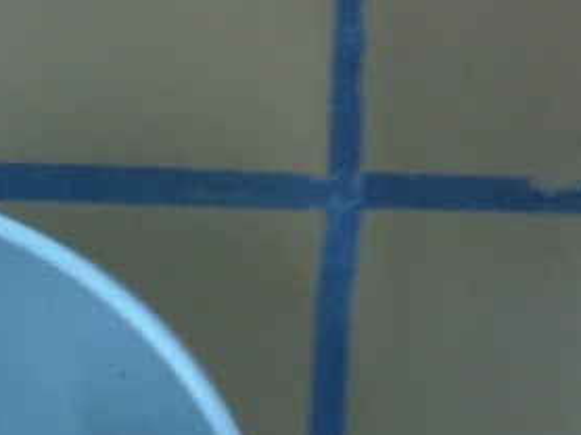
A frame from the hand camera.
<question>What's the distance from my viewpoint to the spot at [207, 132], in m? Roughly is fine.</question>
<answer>roughly 0.25 metres</answer>
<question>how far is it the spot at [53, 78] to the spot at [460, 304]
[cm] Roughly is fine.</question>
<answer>roughly 12 centimetres</answer>
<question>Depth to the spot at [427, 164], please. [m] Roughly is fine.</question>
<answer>roughly 0.26 metres</answer>
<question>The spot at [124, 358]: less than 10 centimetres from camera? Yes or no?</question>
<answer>no</answer>
